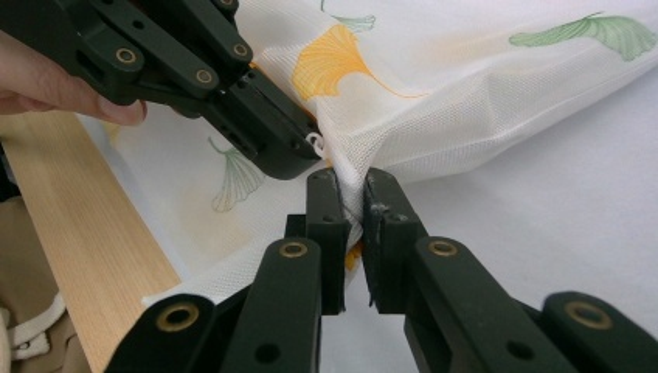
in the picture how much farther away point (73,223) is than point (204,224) Around 4 cm deeper.
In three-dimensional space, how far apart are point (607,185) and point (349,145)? roughly 12 cm
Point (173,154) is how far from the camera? 22 cm from the camera.
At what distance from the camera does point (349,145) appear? 10 cm.
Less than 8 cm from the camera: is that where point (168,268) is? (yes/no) No.
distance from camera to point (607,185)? It's about 14 cm away.
